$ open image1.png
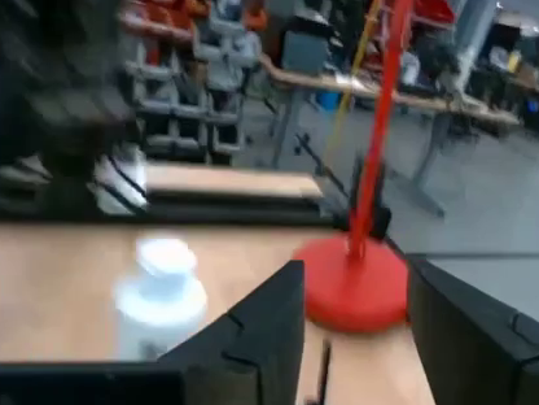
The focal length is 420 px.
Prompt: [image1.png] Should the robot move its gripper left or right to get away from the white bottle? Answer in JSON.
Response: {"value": "right"}

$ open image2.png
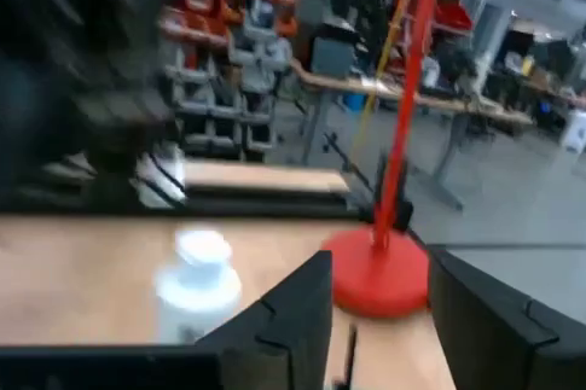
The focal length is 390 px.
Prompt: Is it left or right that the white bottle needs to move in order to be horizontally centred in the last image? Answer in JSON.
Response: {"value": "right"}

